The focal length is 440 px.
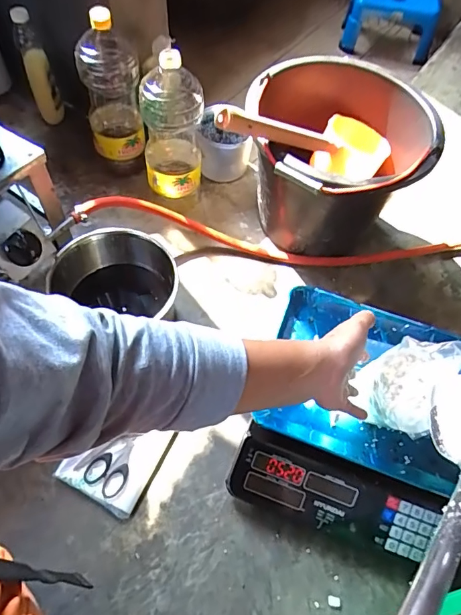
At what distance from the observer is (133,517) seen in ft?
2.02

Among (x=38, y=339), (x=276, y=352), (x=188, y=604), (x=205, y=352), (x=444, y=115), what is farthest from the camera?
(x=444, y=115)

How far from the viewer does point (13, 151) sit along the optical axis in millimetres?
697

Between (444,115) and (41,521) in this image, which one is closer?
(41,521)

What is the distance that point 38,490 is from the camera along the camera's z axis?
2.044 feet

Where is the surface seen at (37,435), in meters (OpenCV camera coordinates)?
(-0.113, 0.075, 0.256)

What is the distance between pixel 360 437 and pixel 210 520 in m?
0.24

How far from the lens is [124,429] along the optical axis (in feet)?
1.05

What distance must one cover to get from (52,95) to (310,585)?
1.03m

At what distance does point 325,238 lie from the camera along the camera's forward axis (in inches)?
31.01

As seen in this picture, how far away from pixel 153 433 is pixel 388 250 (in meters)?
0.58

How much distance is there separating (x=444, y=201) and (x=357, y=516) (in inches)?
25.97

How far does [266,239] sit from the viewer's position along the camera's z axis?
88.0 centimetres

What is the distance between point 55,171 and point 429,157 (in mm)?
737

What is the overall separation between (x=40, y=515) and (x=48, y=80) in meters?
0.84

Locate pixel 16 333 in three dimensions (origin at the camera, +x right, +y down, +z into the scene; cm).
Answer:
(-11.1, 1.3, 22.7)

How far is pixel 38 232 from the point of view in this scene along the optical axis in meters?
0.65

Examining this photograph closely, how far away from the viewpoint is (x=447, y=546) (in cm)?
29.7

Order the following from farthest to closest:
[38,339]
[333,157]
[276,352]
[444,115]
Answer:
[444,115] → [333,157] → [276,352] → [38,339]

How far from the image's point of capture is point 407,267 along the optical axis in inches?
34.03

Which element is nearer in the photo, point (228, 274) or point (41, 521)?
point (41, 521)

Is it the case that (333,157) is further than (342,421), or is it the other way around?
(333,157)

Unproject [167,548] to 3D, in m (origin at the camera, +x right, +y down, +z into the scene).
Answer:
(-0.086, 0.331, 0.601)
